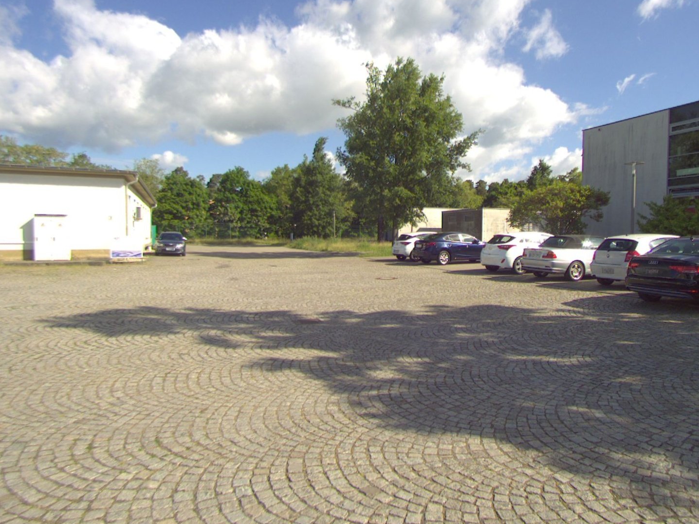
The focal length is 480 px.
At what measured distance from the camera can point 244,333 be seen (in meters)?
8.16

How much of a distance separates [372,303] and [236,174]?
67.6m

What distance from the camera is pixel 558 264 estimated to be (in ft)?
46.5

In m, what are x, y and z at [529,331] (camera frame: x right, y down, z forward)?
(2.96, 1.10, 7.80)

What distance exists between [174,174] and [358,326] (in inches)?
2782

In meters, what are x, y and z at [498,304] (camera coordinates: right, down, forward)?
(3.32, 0.92, 10.58)

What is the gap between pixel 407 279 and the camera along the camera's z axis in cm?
1589

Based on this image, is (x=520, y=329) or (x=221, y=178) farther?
(x=221, y=178)

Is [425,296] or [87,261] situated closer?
[425,296]

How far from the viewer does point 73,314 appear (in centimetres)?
970

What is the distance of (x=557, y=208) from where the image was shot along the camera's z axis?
23.3 metres

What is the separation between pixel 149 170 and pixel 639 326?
72.4 metres

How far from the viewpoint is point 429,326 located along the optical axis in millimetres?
8566

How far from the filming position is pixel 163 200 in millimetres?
70676

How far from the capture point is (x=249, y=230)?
2929 inches

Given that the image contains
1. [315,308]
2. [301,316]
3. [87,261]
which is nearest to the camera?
[301,316]

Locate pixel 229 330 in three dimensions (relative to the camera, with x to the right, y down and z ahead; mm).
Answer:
(-2047, 1115, 8406)

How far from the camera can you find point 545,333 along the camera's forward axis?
7639mm

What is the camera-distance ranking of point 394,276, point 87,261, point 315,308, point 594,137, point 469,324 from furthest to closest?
point 594,137 > point 87,261 > point 394,276 > point 315,308 > point 469,324

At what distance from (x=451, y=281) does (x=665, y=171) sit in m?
18.7

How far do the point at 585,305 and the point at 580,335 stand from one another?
3039 millimetres

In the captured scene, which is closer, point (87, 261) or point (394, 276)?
point (394, 276)

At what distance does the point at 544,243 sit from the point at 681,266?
6.50 meters
